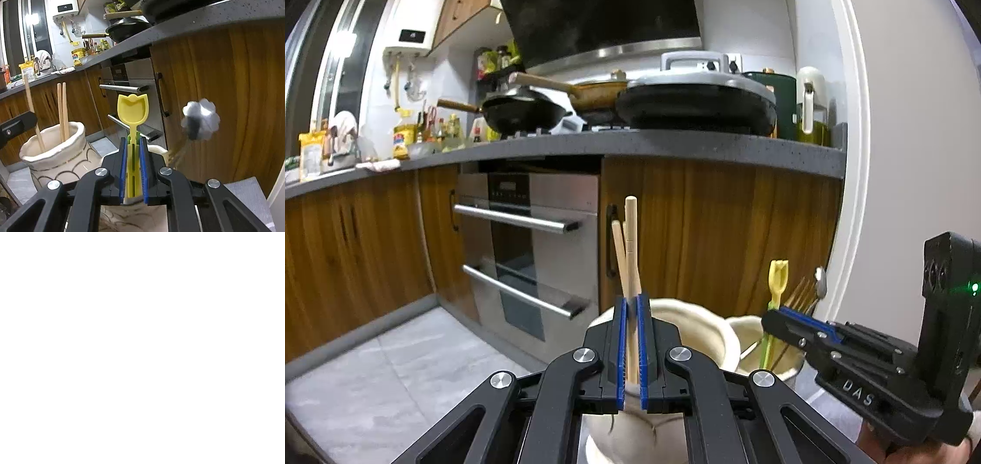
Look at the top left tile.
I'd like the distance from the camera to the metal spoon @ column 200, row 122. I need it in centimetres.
9.8 cm.
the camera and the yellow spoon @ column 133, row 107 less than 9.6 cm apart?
Nope.
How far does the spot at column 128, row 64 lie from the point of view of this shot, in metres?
0.625 m.
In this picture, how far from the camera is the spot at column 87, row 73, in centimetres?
133.7 cm.
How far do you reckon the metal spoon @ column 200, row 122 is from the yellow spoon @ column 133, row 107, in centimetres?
7.1 cm.
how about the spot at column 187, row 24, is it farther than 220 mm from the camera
Yep.
